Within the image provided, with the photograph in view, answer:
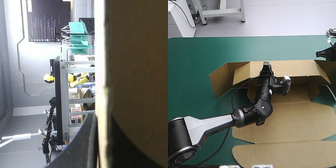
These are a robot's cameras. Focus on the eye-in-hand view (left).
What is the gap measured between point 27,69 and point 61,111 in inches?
166.56

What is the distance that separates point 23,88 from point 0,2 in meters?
2.421

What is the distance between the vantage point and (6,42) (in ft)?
17.878

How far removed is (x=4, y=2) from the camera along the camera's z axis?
17.121 ft

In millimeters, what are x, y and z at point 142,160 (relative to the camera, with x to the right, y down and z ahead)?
(21, 27, 68)

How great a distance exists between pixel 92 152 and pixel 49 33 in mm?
5519

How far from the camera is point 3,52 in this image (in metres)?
5.492

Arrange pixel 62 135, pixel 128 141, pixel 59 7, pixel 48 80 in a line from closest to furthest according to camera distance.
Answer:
1. pixel 128 141
2. pixel 62 135
3. pixel 48 80
4. pixel 59 7

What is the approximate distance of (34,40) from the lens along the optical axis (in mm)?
5411

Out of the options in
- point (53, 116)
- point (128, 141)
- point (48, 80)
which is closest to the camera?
point (128, 141)

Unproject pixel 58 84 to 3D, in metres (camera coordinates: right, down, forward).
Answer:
(-0.219, 0.006, 1.693)

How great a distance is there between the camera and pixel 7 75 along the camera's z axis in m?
5.668

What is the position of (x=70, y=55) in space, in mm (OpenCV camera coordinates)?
(-245, -538, 3587)

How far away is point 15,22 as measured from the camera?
17.534ft

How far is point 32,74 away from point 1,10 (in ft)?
6.096

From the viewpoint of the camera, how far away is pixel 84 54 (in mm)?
3467

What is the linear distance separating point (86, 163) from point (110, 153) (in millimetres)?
12

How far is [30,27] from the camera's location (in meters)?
5.310

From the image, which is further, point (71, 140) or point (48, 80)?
point (48, 80)

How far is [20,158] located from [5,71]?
8.745ft

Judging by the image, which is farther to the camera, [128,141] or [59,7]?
[59,7]

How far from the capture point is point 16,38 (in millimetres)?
5457

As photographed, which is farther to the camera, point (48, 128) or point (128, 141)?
point (48, 128)
